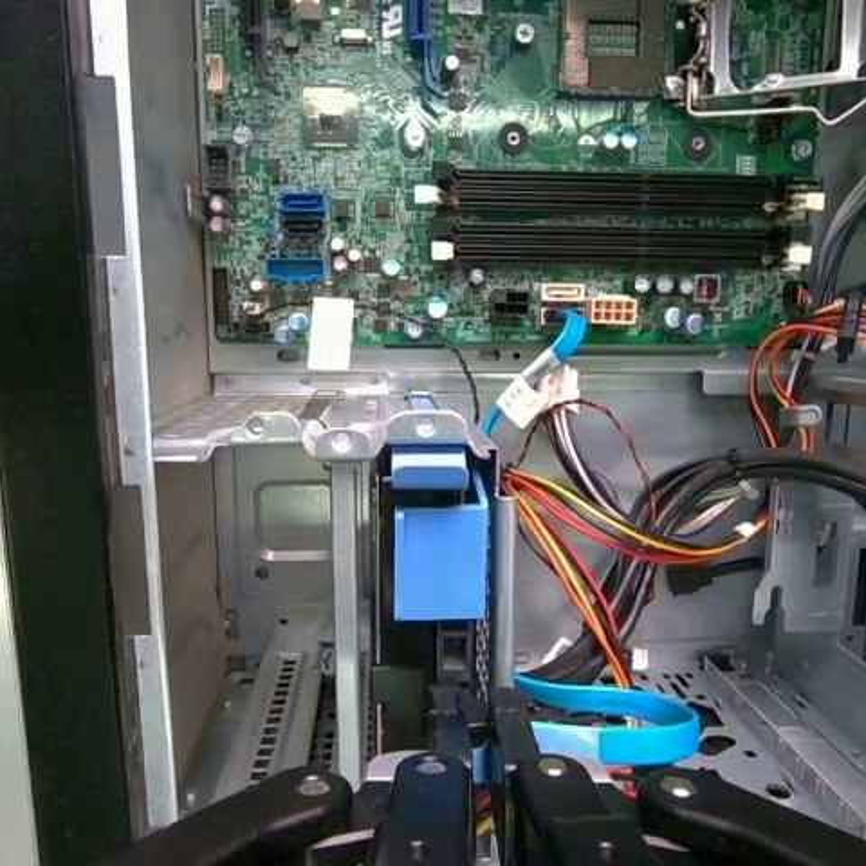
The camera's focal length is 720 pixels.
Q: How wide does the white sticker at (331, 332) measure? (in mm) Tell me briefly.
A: Close to 14 mm.
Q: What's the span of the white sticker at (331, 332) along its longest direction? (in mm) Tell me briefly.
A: Somewhere around 25 mm.
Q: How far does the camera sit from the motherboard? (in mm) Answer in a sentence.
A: I'd say 275 mm.
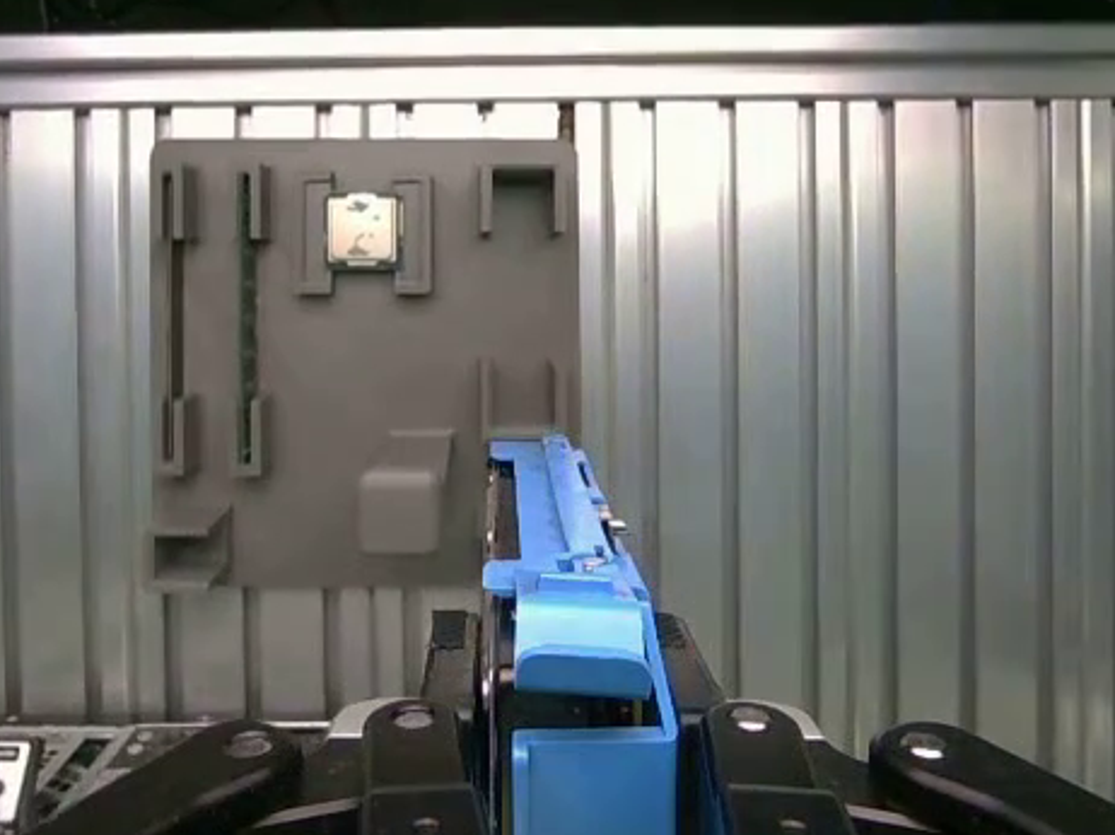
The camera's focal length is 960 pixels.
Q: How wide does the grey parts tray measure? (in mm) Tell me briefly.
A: Close to 202 mm.
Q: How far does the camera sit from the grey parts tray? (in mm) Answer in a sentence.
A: I'd say 462 mm.
